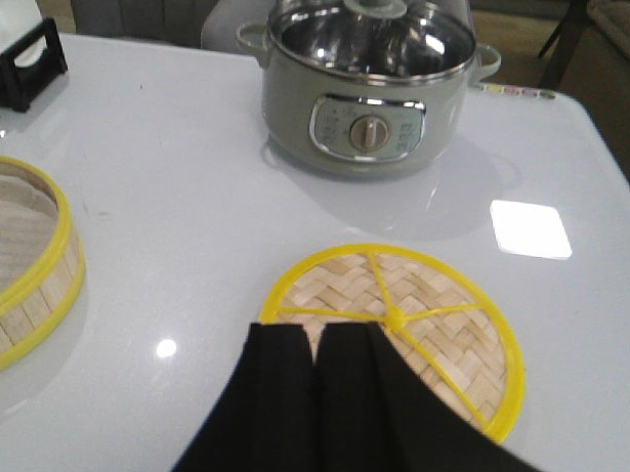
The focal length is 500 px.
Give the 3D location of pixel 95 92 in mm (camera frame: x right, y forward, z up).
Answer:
(-299, 686, 196)

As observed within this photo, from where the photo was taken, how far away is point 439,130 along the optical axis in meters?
0.567

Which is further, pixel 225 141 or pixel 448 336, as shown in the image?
pixel 225 141

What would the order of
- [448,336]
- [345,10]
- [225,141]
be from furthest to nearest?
[225,141] → [345,10] → [448,336]

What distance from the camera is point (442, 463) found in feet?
0.227

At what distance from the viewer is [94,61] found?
0.744m

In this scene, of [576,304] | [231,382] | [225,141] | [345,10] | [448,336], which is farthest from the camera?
[225,141]

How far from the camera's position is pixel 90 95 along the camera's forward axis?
2.231 ft

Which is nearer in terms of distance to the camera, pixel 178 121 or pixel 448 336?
pixel 448 336

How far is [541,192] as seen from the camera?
62.3cm

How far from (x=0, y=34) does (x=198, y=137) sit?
0.906 ft

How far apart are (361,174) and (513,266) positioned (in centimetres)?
19.2

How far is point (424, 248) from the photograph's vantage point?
53.6 centimetres

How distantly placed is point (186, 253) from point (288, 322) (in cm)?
13.9

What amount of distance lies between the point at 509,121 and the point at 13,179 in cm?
63.5

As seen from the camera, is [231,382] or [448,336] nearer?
[231,382]

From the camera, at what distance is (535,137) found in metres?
0.712

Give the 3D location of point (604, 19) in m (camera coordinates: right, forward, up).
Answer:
(0.827, 1.447, 0.617)

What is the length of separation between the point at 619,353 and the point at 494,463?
475 millimetres

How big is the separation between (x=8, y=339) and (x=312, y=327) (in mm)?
232

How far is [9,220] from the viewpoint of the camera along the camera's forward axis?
1.525ft

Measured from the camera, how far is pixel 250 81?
0.750m

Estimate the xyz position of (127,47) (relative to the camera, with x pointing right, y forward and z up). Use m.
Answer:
(-0.294, 0.788, 0.296)
